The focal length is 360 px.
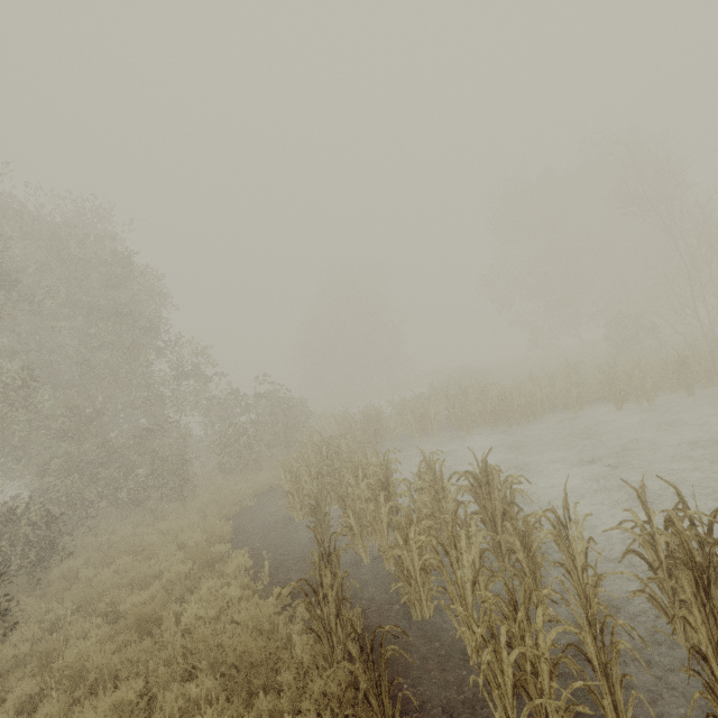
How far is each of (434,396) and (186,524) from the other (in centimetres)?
1344

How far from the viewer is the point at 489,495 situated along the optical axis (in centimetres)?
602

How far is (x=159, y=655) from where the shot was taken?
17.8 ft

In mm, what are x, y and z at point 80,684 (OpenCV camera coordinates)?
(-3883, 4539, 5000)

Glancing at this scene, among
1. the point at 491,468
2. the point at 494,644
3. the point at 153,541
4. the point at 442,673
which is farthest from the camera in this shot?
the point at 153,541

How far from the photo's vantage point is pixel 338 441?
1220 cm

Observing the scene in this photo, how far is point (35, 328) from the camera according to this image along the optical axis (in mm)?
12938

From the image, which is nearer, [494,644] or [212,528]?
[494,644]

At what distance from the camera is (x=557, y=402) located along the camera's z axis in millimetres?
15844

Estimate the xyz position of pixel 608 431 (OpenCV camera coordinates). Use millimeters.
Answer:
(8132, 2357, 11695)

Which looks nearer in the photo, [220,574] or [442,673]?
[442,673]

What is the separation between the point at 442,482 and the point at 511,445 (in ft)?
23.8

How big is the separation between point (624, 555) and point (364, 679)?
329 cm

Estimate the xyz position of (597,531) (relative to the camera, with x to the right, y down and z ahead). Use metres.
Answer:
(4.36, 3.15, 6.57)

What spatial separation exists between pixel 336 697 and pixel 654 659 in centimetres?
356

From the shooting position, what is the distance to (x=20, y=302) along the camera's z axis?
37.0 ft

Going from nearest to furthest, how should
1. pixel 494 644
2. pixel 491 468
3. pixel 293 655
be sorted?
pixel 494 644
pixel 293 655
pixel 491 468

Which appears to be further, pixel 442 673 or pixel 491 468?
pixel 491 468

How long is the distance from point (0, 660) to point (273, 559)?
15.6 feet

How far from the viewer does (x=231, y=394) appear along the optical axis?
19406 millimetres

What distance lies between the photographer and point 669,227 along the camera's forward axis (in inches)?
792
